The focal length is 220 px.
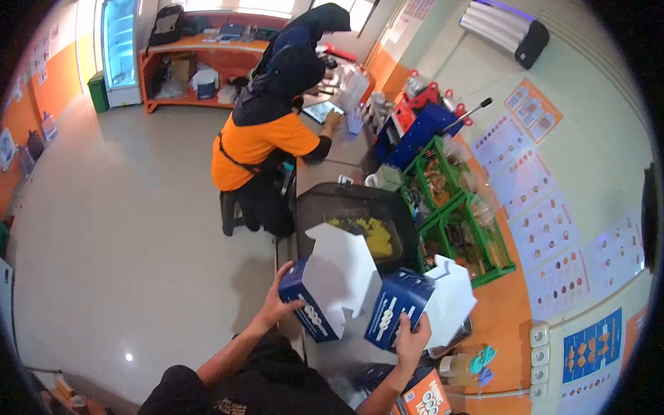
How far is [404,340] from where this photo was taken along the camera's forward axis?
1.139 ft

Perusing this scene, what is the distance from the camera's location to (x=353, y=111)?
118.9cm

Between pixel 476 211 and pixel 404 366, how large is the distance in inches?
21.26

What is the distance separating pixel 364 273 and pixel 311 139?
0.592 meters

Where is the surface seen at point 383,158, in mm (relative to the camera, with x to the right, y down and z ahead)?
(258, -247, 1056)

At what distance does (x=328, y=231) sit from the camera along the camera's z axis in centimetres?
48.0

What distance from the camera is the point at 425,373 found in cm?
35.6

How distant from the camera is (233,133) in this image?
85.0 cm

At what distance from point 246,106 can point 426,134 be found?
0.791m

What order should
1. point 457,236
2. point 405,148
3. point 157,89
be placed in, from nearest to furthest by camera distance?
point 457,236 → point 405,148 → point 157,89

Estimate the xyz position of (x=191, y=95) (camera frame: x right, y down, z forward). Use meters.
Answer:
(-1.509, -1.248, 1.787)

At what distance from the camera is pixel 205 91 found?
1756 millimetres

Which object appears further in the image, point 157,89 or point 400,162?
point 157,89

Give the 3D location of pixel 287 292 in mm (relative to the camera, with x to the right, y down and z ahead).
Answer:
(-86, 165, 398)

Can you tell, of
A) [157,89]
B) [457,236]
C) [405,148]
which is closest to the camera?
[457,236]

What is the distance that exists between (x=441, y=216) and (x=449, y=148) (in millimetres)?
293

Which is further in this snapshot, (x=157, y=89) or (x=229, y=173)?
(x=157, y=89)

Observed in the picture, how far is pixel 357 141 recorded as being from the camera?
1219 millimetres

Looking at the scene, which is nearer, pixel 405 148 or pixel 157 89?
pixel 405 148

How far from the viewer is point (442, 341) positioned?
1.437 ft

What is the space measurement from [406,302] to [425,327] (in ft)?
0.220

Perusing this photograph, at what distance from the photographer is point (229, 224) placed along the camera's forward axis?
53.31 inches

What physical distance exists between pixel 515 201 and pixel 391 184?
0.572 m
